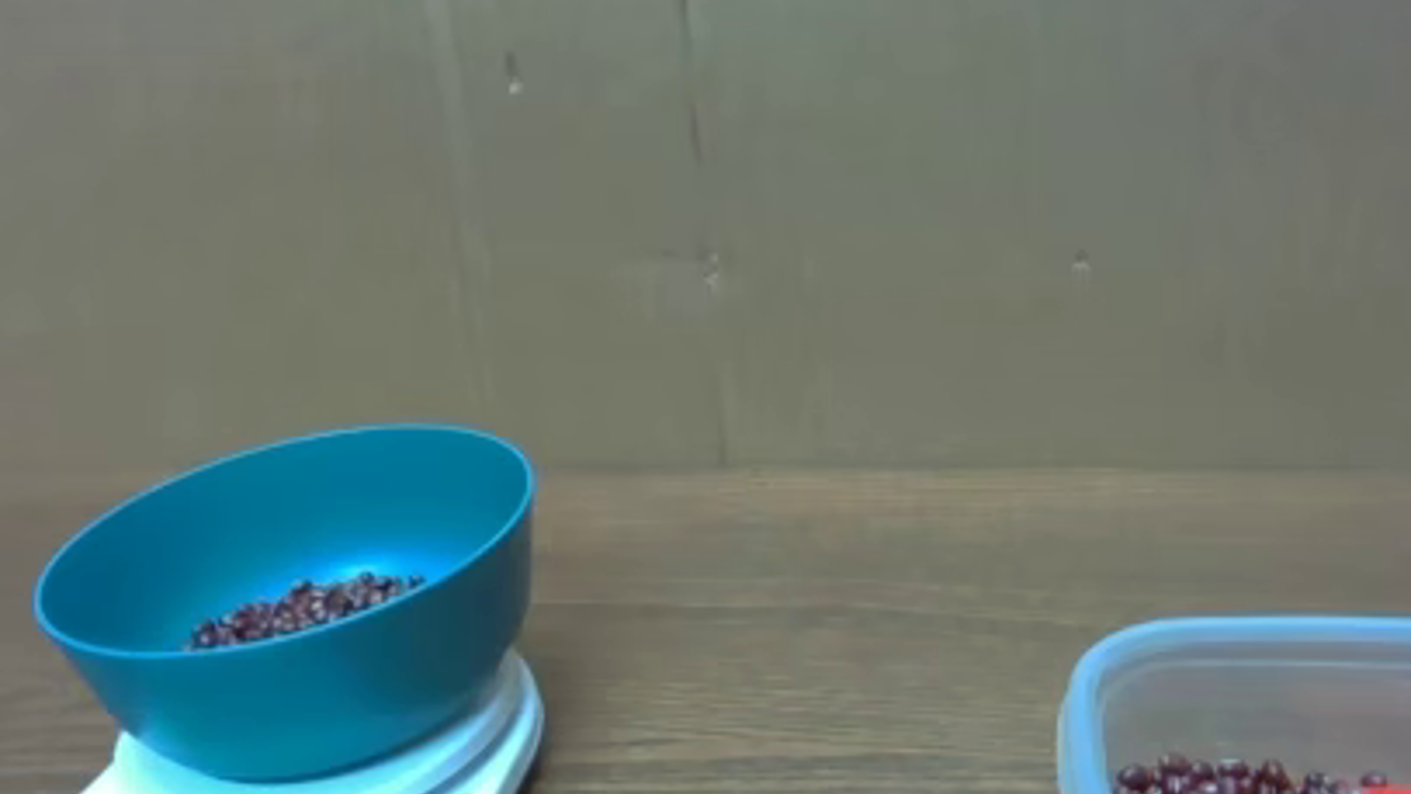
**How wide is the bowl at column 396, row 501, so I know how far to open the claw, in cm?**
13.8 centimetres

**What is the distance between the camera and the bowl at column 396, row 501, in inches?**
18.3 inches

